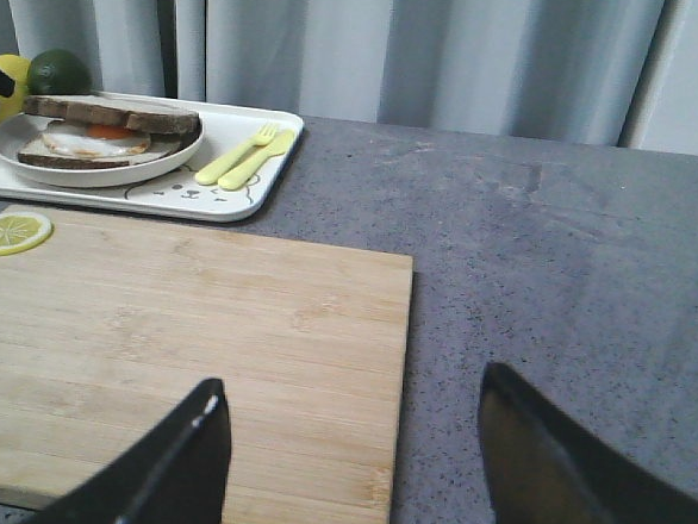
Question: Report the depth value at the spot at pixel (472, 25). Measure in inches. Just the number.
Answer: 27.1

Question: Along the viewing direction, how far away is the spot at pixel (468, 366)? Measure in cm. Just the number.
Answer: 36.9

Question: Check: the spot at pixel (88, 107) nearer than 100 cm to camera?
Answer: Yes

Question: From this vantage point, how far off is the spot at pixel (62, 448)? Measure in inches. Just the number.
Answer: 11.2

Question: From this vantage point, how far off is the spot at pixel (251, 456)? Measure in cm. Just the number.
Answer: 28.6

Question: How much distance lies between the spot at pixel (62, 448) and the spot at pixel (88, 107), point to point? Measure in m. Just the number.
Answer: 0.372

